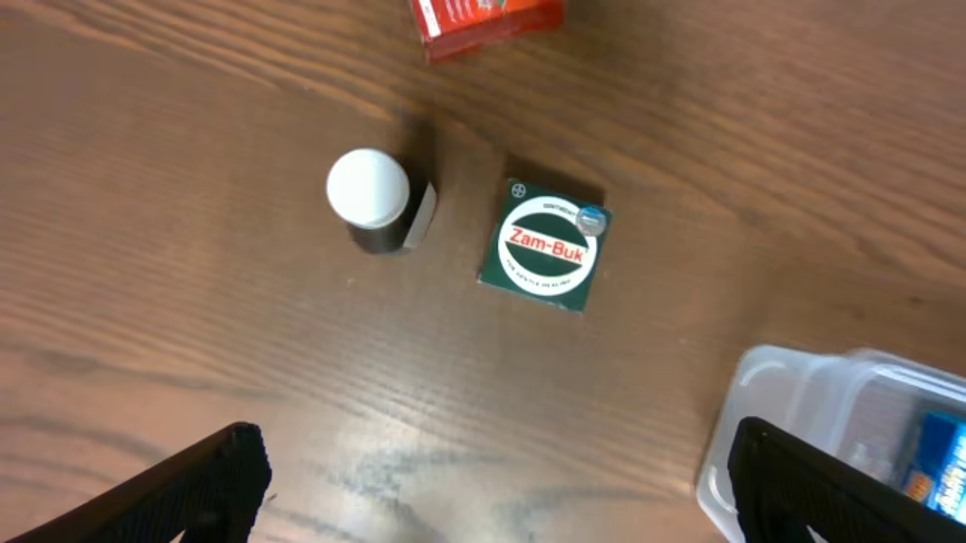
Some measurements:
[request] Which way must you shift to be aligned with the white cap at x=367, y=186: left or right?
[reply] Left for the white cap at x=367, y=186.
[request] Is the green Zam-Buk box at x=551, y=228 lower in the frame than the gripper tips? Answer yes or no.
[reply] No.
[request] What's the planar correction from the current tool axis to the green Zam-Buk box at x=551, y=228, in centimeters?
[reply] Shift 3.7 centimeters to the right and 2.8 centimeters down.
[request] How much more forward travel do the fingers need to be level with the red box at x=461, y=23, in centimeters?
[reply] Roughly 22.8 centimeters.
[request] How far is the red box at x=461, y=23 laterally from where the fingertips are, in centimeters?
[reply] Just about 1.4 centimeters to the left.
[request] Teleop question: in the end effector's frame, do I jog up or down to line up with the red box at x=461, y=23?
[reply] In gripper coordinates, the vertical direction toward the red box at x=461, y=23 is up.
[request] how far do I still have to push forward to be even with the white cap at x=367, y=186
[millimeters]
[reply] I'd say 114 millimeters.
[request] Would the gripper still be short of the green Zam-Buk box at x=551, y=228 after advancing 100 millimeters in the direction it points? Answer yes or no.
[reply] Yes
